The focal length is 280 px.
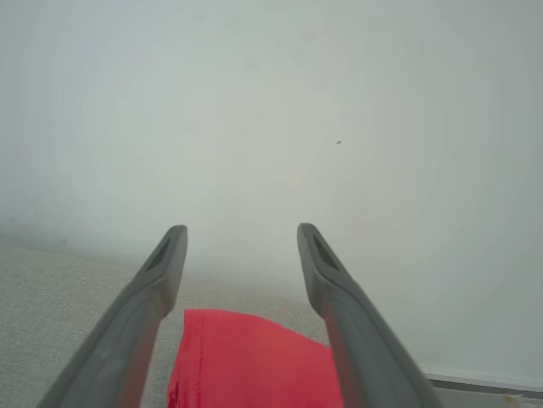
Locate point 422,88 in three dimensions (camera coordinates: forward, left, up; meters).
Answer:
(0.388, -0.198, 0.151)

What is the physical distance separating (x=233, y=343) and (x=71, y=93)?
0.393 m

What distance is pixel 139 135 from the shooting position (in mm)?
401

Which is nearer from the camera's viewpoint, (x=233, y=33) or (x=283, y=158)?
(x=233, y=33)

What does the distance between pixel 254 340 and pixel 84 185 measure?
1.226 feet

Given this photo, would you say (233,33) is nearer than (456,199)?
Yes

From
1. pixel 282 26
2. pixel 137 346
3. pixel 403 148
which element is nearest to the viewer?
pixel 137 346

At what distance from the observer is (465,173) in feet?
1.440

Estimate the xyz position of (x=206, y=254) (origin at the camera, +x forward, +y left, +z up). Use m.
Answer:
(0.488, 0.117, -0.091)

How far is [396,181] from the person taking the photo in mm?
442

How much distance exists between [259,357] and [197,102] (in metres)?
0.325

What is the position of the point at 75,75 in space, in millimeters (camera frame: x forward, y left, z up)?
(364, 264, 174)

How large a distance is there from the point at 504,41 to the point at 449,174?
175mm

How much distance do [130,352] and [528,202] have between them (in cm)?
59.7

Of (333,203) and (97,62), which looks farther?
(333,203)

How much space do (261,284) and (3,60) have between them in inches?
20.33

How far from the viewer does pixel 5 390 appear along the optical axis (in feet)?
0.614

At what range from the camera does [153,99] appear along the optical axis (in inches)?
15.04

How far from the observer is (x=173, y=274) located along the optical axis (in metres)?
0.088

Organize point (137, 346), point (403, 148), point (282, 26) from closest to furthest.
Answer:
point (137, 346) → point (282, 26) → point (403, 148)

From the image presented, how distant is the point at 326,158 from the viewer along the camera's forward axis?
42.4 cm

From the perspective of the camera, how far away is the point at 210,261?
0.493 metres

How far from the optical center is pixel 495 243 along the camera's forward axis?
1.613 feet
